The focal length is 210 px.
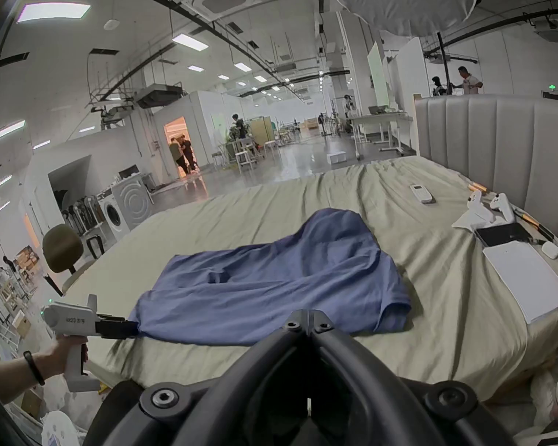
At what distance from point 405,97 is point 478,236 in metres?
3.469

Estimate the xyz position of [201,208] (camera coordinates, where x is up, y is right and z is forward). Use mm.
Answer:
(81, -446, 1151)

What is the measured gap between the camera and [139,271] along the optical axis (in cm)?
67.3

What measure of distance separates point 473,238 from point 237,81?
8.511m

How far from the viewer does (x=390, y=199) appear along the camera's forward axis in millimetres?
630

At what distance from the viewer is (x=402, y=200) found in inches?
23.92

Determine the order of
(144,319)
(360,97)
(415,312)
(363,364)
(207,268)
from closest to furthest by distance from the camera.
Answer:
(363,364)
(415,312)
(144,319)
(207,268)
(360,97)

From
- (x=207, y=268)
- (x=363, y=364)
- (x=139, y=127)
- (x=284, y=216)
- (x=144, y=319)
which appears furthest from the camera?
(x=139, y=127)

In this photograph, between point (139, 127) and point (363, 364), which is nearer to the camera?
point (363, 364)

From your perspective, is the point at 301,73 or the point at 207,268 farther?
the point at 301,73

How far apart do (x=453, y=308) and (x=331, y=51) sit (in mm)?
8173

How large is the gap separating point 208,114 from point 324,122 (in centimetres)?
411.6

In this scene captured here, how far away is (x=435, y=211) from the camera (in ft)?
1.625

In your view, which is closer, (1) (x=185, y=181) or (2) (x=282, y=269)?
(2) (x=282, y=269)

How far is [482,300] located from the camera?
221 millimetres

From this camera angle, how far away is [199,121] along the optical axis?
650.0 cm

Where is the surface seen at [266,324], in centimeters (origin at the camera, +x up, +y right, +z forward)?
(-18.2, -2.7, 34.9)

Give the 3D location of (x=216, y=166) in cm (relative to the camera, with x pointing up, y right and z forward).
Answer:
(186.2, -212.5, 669.1)

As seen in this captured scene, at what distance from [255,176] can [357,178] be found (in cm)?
338.8

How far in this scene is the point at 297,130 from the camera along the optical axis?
21.816ft

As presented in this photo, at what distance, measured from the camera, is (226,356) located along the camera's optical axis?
1.010ft

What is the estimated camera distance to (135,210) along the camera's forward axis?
2.517 m

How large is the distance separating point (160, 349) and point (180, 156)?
26.083ft
